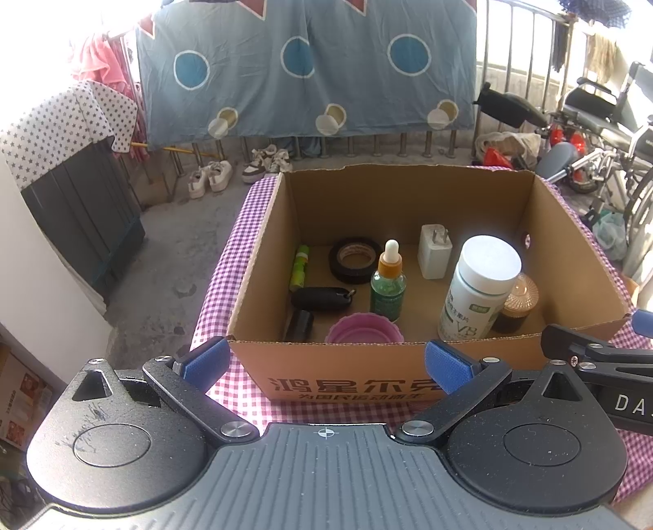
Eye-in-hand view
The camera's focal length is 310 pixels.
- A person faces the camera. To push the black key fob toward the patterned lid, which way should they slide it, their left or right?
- Left.
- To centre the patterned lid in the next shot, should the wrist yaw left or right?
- Right.
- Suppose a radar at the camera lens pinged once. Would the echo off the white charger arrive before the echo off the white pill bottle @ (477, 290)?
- No.
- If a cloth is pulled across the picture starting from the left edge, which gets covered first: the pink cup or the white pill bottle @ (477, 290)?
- The pink cup.
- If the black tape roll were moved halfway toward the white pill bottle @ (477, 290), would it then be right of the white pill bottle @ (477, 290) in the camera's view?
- No.
